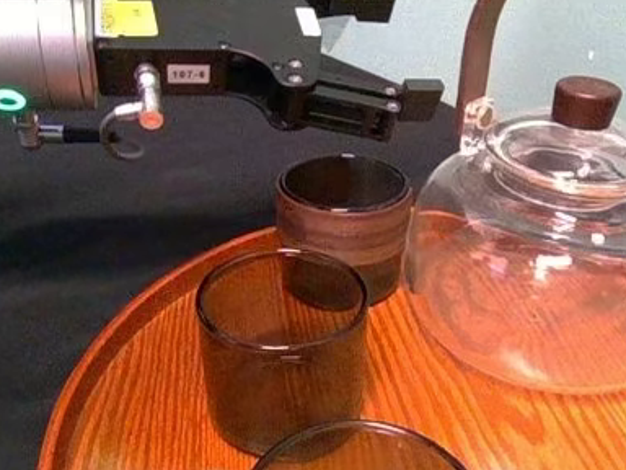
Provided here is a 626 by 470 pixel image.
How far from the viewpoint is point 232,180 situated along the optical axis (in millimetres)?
487

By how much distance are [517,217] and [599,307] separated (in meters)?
0.050

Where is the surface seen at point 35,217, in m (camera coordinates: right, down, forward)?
(-0.186, -0.011, 0.440)

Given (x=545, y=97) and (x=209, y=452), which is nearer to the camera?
(x=209, y=452)

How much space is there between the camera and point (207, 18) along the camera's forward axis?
30.0 cm

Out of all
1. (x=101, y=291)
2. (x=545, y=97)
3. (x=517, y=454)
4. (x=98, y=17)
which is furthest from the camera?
(x=545, y=97)

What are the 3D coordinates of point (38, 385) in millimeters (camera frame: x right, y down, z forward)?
(-127, 70, 294)

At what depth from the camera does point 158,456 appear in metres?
0.251

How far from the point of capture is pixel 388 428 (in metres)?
0.185

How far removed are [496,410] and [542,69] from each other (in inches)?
14.77

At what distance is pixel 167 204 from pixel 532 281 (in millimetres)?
272

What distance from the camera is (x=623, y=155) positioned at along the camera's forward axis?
270 mm

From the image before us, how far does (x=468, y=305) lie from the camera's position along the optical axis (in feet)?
0.926

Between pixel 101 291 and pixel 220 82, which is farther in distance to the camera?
pixel 101 291

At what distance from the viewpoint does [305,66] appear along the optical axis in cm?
28.7

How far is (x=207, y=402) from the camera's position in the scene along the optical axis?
0.873ft

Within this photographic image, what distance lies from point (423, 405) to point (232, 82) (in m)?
0.169

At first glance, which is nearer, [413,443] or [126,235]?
[413,443]

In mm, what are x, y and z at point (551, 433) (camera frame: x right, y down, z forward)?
(101, 84, 261)

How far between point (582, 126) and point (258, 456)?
193mm

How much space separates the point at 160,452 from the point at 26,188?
29.8cm

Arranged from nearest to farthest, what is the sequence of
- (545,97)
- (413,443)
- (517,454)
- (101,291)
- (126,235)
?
(413,443)
(517,454)
(101,291)
(126,235)
(545,97)

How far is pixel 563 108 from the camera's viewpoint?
27.4 cm
